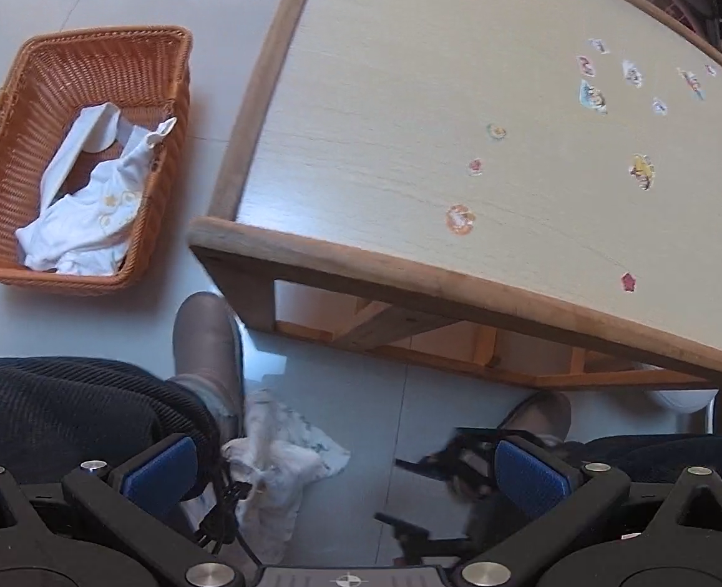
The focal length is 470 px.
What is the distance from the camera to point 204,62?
74.3 centimetres

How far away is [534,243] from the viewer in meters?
0.28

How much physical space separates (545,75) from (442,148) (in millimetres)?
122

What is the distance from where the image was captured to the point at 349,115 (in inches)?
10.67

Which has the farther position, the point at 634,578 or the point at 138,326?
the point at 138,326

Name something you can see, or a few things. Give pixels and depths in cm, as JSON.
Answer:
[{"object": "bench", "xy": [513, 145], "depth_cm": 28.9}]

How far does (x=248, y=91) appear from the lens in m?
0.26

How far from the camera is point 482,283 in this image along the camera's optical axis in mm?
259

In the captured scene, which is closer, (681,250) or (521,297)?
(521,297)

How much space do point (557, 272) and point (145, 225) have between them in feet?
1.47

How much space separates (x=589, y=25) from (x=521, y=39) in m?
0.09

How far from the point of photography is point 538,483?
10.8 cm

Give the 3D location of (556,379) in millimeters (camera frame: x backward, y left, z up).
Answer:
(-647, -293, -125)

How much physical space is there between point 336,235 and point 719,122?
1.387 feet

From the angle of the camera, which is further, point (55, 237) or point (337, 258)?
point (55, 237)

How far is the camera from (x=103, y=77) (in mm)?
617

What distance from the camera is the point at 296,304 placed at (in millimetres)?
680

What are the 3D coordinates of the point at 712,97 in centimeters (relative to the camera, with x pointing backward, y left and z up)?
(-36.0, -37.4, 21.6)
